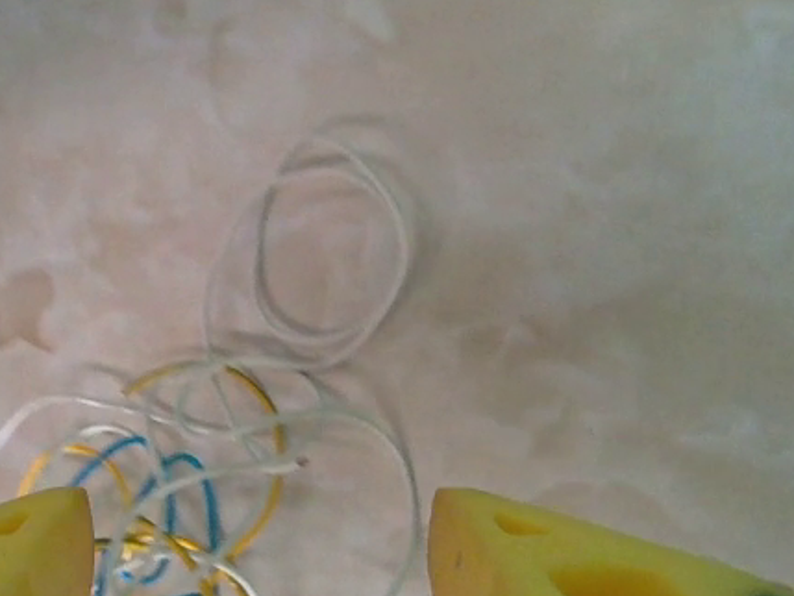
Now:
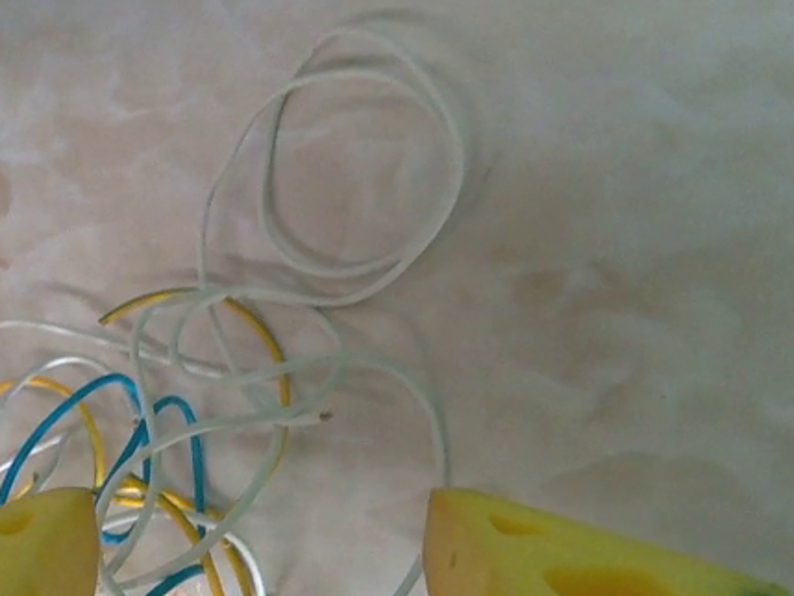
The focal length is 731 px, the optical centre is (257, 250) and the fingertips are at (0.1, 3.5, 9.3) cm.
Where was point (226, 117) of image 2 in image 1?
[224, 213]
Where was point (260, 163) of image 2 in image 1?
[252, 250]
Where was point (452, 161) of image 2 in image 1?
[399, 239]
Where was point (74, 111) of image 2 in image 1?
[103, 216]
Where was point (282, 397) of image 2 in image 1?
[274, 449]
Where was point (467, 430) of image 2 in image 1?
[430, 471]
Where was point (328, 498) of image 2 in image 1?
[320, 540]
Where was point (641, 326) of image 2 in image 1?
[567, 371]
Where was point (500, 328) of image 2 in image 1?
[452, 380]
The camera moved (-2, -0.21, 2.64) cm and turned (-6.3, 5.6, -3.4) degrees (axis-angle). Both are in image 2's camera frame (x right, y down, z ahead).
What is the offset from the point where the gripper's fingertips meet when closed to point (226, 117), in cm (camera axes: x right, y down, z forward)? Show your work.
Match in image 1: (224, 213)
Lens distortion: small
Without the rotation = (224, 213) rotated by (6.3, -5.6, 3.4) degrees = (156, 127)
Disparity in x = 156 - 226 = -70 px
Pixels from centre = 156 - 257 = -101 px
Depth = (focal length * move right - pixels from centre * move ahead) / disparity = (731 * (-2) - (-101) * 2.64) / (-70) = (-1462 - (-266.64)) / (-70) = -1195.36 / (-70) = 17.1 cm
Right of the camera = (x - centre x) * depth / focal length = (226 - 257) * 17.1 / 731 = -0.7 cm
Down from the camera = (y - centre y) * depth / focal length = (117 - 250) * 17.1 / 731 = -3.1 cm
Offset = (right, down, depth) - fingertips = (-0.7, -3.1, 17.1) - (0.1, 3.5, 9.3) = (-0.8, -6.6, 7.8) cm
Between the fingers? no
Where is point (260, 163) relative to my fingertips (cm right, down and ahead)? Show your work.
Match in image 1: (252, 250)
Lens distortion: small
Without the rotation = (252, 250) rotated by (6.3, -5.6, 3.4) degrees = (182, 167)
Disparity in x = 182 - 260 = -78 px
Pixels from centre = 182 - 257 = -75 px
Depth = (focal length * move right - pixels from centre * move ahead) / disparity = (731 * (-2) - (-75) * 2.64) / (-78) = (-1462 - (-198)) / (-78) = -1264 / (-78) = 16.2 cm
Right of the camera = (x - centre x) * depth / focal length = (260 - 257) * 16.2 / 731 = 0.1 cm
Down from the camera = (y - centre y) * depth / focal length = (163 - 250) * 16.2 / 731 = -1.9 cm
Offset = (right, down, depth) - fingertips = (0.1, -1.9, 16.2) - (0.1, 3.5, 9.3) = (0.0, -5.4, 6.9) cm
Between the fingers? no
